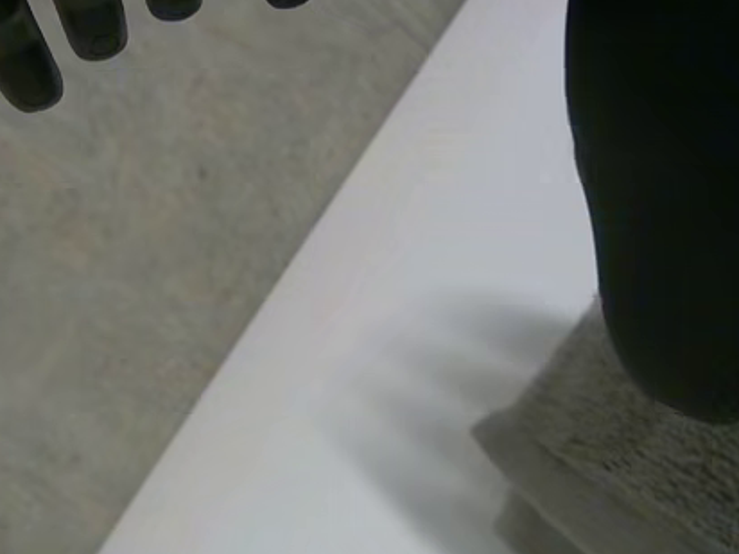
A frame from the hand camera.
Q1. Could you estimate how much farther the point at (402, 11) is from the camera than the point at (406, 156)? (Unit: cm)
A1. 8.2 centimetres

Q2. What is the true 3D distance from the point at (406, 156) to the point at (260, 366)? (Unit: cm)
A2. 18.1 centimetres

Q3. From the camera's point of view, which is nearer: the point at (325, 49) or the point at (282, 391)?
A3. the point at (282, 391)

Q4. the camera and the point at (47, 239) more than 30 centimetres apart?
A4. yes

